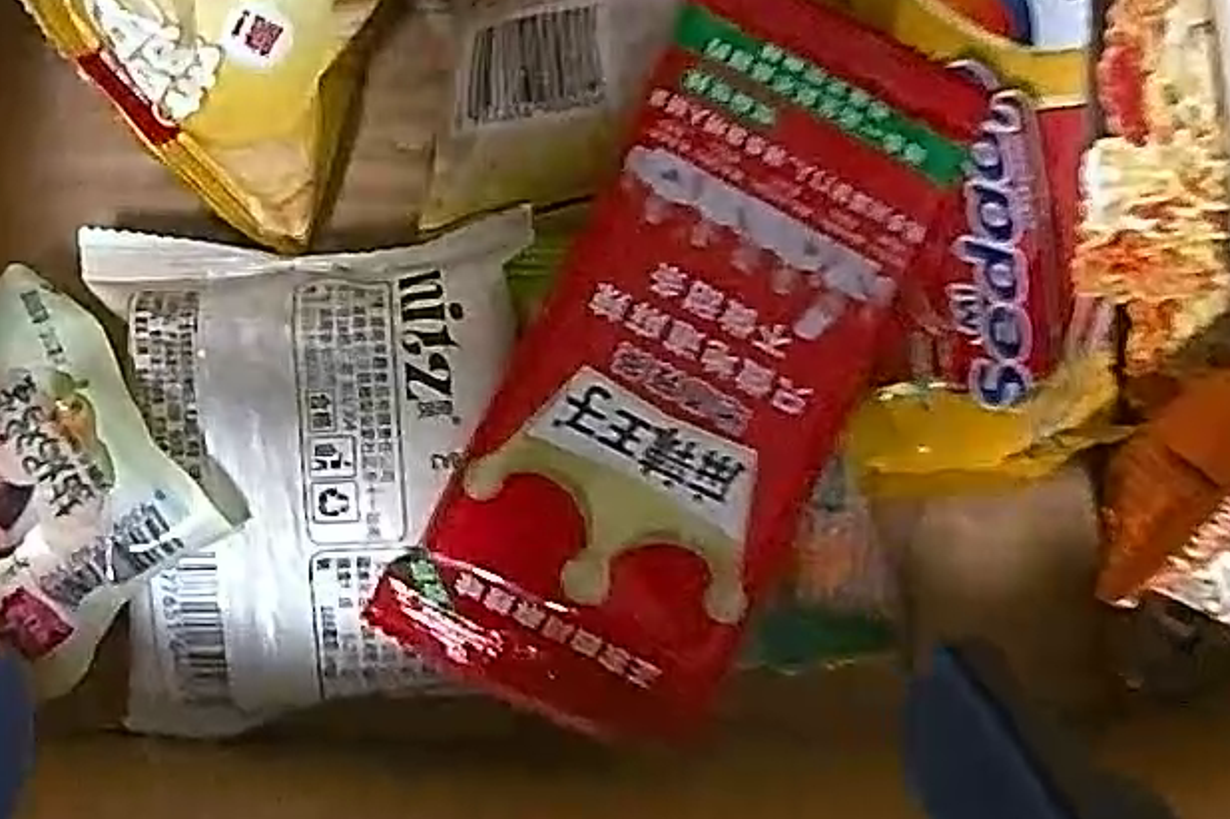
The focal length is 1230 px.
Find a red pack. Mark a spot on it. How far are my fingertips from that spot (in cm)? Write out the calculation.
Where the fingertips would meet: at (460, 622), depth ≈ 13.1 cm
Red pack: at (605, 541), depth ≈ 19.7 cm
Forward = object depth − fingertip depth = 19.7 − 13.1 = 6.6 cm
Right of the fingertips ≈ 2.3 cm
Down from the fingertips ≈ 0.4 cm
Distance = √(forward² + right² + down²) = √(6.6² + 2.3² + 0.4²) = 7.0 cm
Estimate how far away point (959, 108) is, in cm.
21.0
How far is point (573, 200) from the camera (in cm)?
22.1
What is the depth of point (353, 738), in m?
0.216
